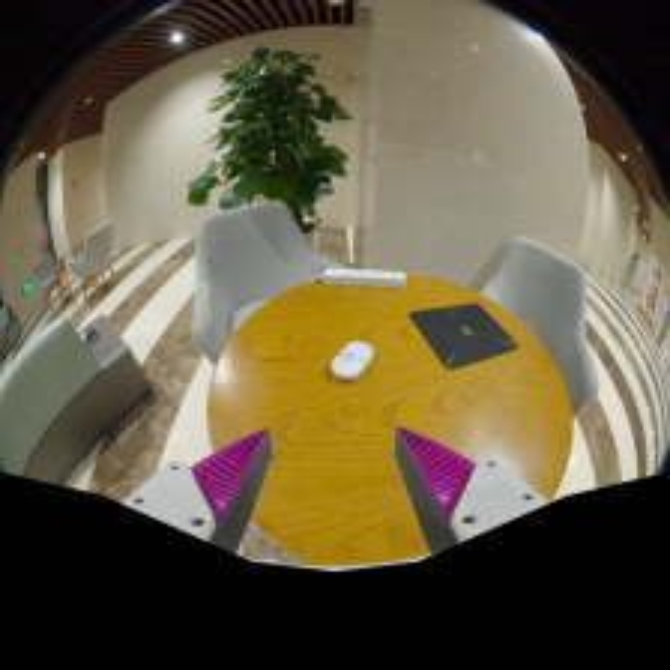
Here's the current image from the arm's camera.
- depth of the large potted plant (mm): 1151
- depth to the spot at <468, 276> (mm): 1235
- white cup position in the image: not in view
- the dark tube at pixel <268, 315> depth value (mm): not in view
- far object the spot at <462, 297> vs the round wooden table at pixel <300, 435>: spot at <462, 297>
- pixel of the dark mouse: dark mouse not found
